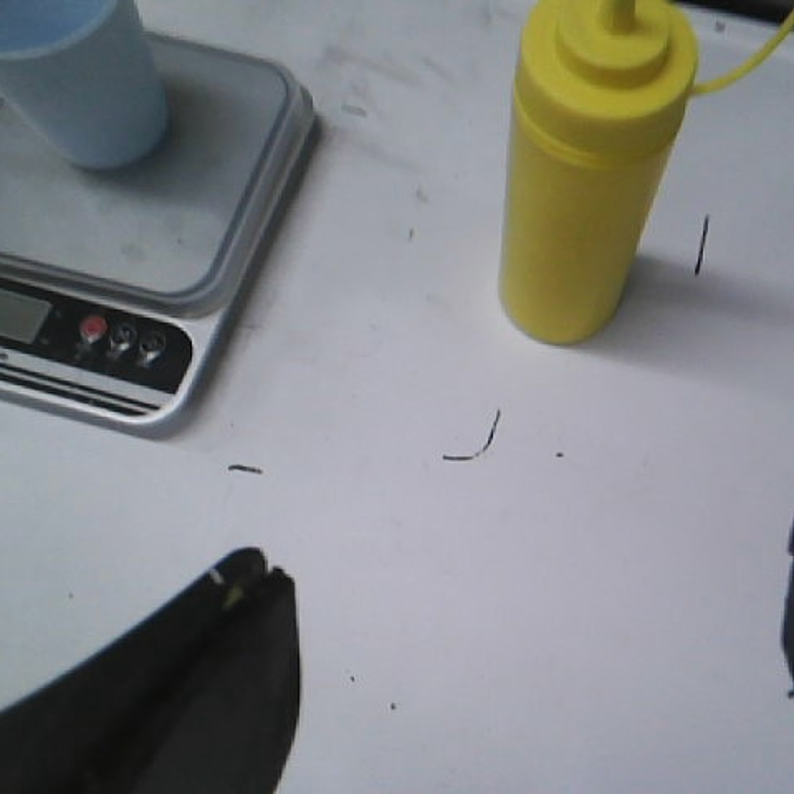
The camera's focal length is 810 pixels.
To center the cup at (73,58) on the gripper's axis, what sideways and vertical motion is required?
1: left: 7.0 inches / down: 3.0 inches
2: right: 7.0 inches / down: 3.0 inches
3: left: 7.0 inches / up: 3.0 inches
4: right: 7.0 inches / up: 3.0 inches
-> 3
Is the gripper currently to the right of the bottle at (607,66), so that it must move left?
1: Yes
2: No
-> 2
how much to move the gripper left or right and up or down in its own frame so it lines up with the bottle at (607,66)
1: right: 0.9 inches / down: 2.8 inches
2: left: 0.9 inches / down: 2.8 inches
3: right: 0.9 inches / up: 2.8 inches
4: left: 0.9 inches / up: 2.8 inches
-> 3
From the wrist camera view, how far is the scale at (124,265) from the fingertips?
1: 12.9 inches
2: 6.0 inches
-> 1
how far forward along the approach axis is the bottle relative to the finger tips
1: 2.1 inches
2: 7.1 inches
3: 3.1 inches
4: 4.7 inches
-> 2
